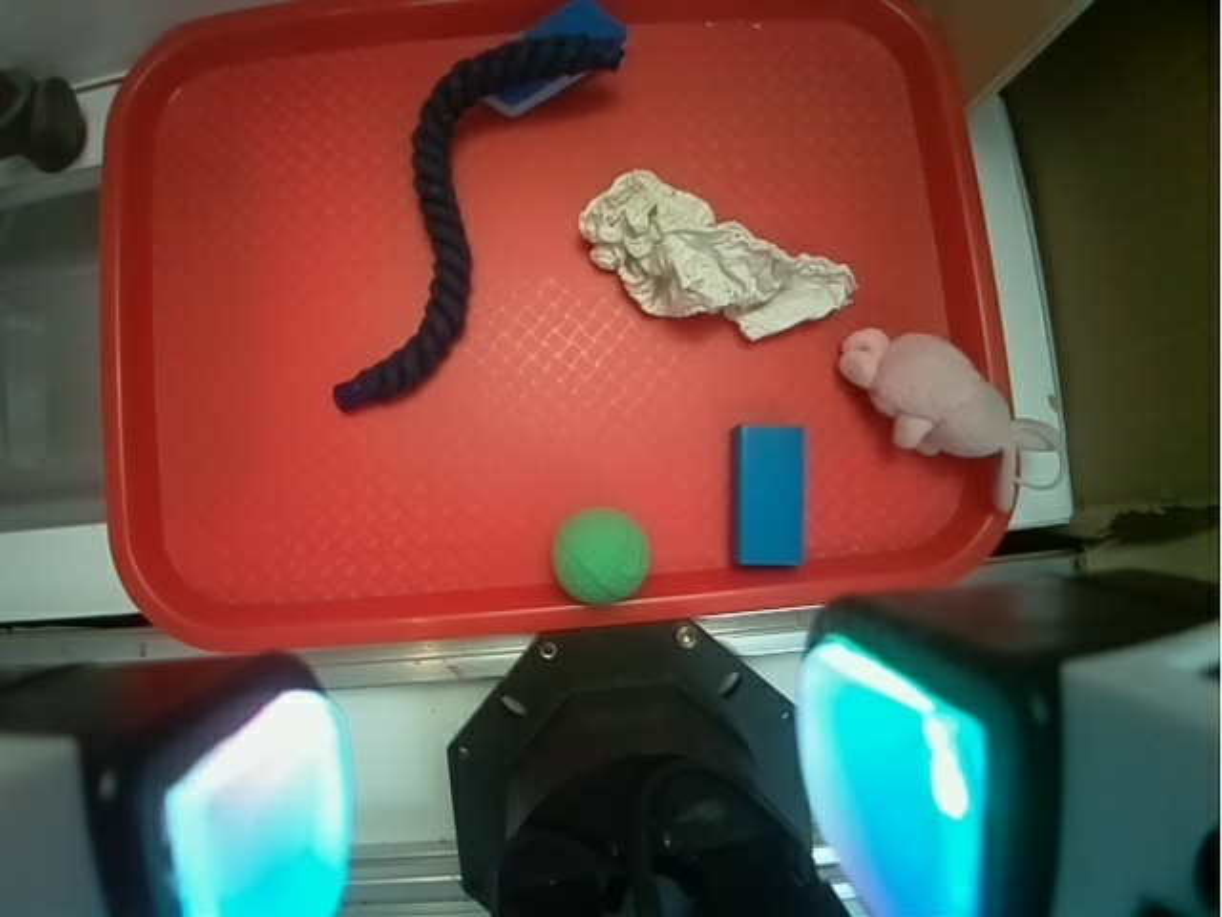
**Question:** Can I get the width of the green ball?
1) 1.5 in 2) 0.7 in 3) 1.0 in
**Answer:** 1

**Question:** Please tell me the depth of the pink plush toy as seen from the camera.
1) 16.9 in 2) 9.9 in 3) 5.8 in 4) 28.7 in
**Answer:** 2

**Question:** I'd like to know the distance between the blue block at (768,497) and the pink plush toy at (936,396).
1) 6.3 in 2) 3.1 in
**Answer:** 2

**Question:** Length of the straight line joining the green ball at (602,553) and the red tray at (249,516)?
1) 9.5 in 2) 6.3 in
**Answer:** 2

